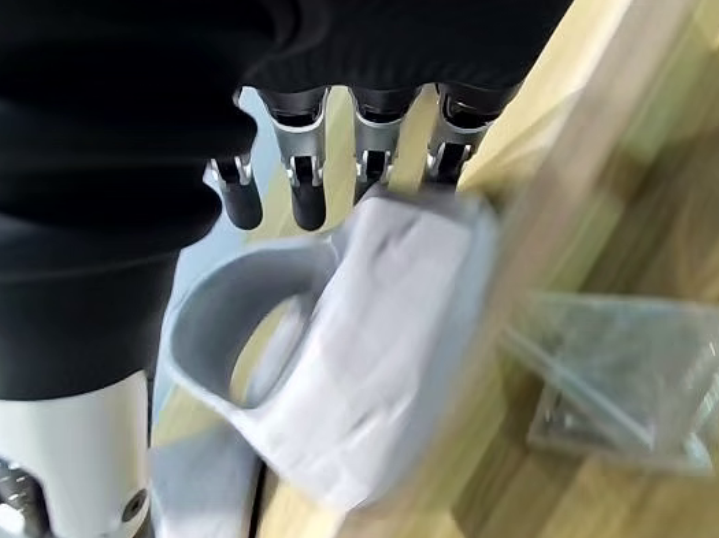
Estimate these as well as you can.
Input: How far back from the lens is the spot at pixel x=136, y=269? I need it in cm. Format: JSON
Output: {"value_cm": 6.4}
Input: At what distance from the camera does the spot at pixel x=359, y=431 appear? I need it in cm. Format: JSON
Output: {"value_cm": 11.2}
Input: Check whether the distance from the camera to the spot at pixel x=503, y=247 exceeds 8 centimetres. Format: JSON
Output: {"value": true}
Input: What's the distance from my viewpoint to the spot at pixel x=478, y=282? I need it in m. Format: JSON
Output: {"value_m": 0.115}
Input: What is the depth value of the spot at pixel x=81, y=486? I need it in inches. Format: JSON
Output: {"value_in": 2.9}
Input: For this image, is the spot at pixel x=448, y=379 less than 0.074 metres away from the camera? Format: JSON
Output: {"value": false}
